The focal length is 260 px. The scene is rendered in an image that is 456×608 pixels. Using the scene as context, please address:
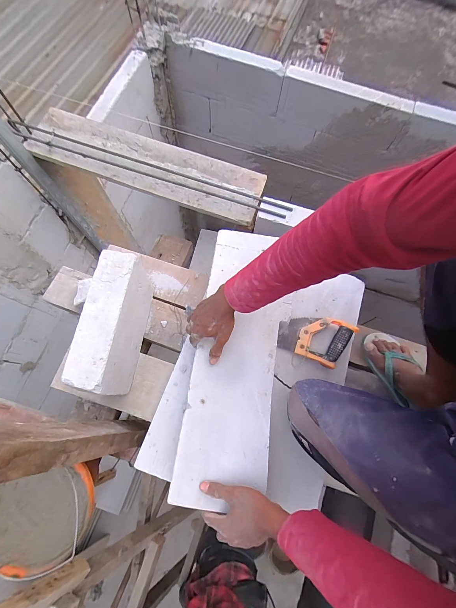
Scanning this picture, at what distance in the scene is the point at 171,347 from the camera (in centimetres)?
71.0

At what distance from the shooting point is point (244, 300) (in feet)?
1.464

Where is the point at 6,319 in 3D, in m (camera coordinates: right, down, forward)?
(-0.846, 0.068, 1.000)

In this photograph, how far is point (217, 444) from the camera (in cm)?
49.1

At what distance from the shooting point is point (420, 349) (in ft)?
2.386

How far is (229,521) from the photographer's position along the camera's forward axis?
16.14 inches

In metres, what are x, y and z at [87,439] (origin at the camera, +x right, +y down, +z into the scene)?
(-0.255, 0.249, 0.457)

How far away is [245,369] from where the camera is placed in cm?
54.2

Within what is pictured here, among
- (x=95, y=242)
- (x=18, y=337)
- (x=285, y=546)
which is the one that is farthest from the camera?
(x=95, y=242)

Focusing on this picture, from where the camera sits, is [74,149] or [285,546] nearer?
[285,546]

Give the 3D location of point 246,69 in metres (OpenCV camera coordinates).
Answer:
(0.089, -1.129, 1.356)

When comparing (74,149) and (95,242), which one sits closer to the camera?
(74,149)

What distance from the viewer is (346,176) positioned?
157.0 cm

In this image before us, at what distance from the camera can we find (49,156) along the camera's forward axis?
0.866 m

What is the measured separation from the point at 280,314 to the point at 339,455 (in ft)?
0.960

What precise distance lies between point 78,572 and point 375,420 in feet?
2.605

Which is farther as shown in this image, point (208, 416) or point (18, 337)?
point (18, 337)

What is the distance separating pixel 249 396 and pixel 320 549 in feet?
0.842

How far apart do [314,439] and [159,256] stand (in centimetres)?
69.4

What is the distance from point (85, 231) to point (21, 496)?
41.13 inches

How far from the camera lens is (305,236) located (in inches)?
14.13

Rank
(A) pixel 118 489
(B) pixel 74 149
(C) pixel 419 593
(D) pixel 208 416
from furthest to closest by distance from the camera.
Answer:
(A) pixel 118 489 > (B) pixel 74 149 > (D) pixel 208 416 > (C) pixel 419 593

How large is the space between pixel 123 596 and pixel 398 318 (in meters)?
1.935
